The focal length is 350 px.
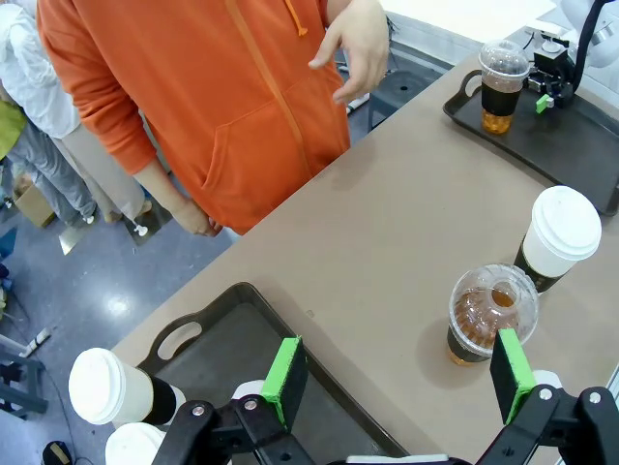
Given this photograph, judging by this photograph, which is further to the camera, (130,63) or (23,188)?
(23,188)

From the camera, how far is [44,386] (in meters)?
1.502

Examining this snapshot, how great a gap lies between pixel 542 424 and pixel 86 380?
1.372 ft

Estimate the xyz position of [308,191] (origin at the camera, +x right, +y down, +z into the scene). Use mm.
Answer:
(-2, -81, 612)

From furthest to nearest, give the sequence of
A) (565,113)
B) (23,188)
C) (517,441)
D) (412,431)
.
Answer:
(23,188), (565,113), (412,431), (517,441)

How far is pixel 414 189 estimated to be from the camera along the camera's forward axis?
1.855ft

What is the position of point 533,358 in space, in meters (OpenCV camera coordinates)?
(0.301, 0.163, 0.385)

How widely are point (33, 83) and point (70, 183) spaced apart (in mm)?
938

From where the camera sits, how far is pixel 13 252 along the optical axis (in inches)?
86.50

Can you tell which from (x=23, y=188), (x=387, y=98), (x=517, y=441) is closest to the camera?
(x=517, y=441)

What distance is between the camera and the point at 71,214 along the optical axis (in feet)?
6.746

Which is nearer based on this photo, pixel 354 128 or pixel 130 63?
pixel 130 63

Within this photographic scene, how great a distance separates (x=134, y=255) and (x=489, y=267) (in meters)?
1.913

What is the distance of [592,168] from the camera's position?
499mm

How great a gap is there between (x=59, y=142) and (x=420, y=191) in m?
1.713

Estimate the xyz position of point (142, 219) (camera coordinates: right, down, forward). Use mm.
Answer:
(-1002, -110, 1948)

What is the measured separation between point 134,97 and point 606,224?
0.784 meters

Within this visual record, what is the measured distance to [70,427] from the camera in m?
1.339

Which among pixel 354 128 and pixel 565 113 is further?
pixel 354 128

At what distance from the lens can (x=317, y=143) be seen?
644mm

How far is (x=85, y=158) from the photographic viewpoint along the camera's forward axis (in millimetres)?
1474

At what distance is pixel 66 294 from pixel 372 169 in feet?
6.833

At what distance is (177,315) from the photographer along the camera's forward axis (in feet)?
1.767
